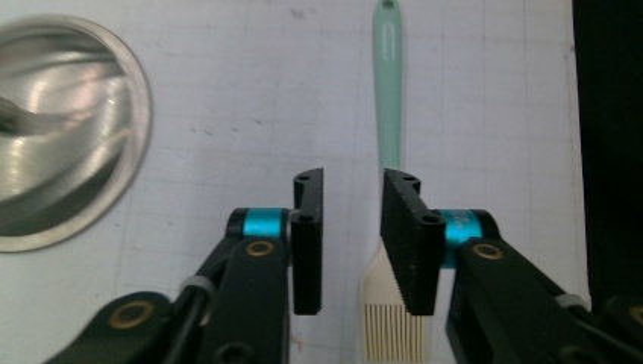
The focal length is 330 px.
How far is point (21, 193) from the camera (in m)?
0.187
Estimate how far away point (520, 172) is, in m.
0.178
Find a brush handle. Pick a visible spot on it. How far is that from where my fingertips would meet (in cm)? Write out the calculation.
Where the fingertips would meet: at (349, 203), depth ≈ 11.4 cm
Brush handle: at (387, 20), depth ≈ 19.7 cm
Ahead = object depth - fingertip depth = 19.7 - 11.4 = 8.3 cm
Right of the fingertips ≈ 3.0 cm
Down from the fingertips ≈ -10.4 cm
Distance = sqrt(ahead^2 + right^2 + down^2) = sqrt(8.3^2 + 3.0^2 + (-10.4)^2) = 13.6 cm
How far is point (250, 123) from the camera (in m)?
0.191
